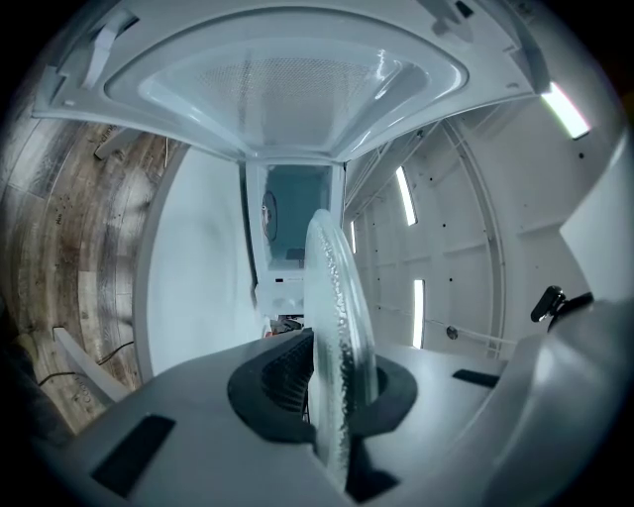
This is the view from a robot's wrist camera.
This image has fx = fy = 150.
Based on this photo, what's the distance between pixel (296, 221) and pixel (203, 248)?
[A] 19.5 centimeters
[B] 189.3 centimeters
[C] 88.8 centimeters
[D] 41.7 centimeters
D
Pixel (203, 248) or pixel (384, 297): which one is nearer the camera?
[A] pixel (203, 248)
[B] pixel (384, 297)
A
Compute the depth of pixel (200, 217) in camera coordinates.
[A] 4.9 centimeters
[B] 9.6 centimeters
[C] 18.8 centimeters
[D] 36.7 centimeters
C
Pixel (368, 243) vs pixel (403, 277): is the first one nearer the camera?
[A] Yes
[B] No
B
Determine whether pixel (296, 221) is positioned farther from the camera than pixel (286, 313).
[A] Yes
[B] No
A
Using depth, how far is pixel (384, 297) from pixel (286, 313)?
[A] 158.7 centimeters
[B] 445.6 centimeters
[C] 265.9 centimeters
B
